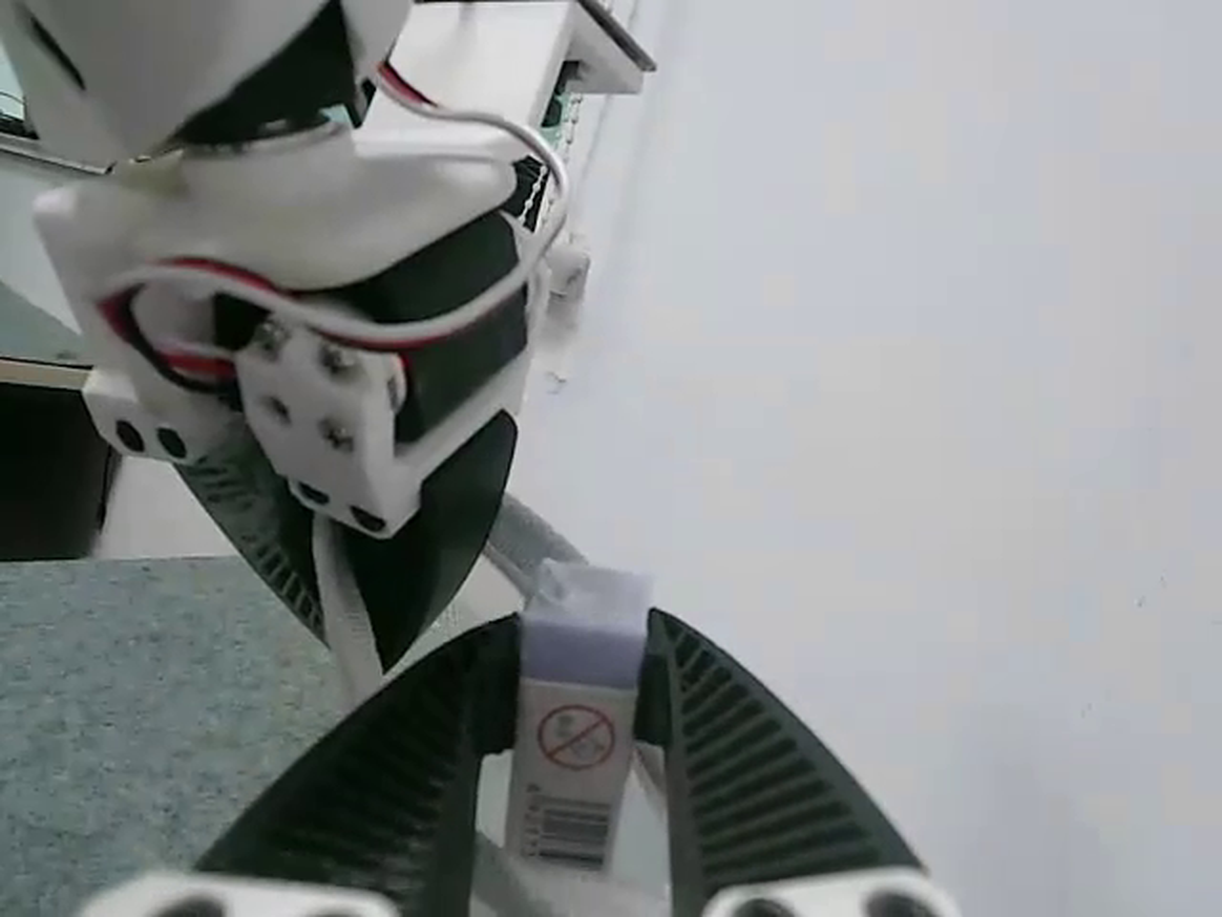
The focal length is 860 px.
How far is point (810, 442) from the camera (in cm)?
47.5
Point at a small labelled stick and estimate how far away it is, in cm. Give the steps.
Position in the image: (575, 747)
Opposite edges: (518, 711), (634, 721)
Apparent span = √((634 - 518)² + (721 - 711)²) = 116 px
True span ≈ 1.6 cm
Distance = focal length · true span / apparent span = 860 · 1.6 / 116 = 11.9 cm
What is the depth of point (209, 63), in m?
0.086
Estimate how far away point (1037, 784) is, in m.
0.395
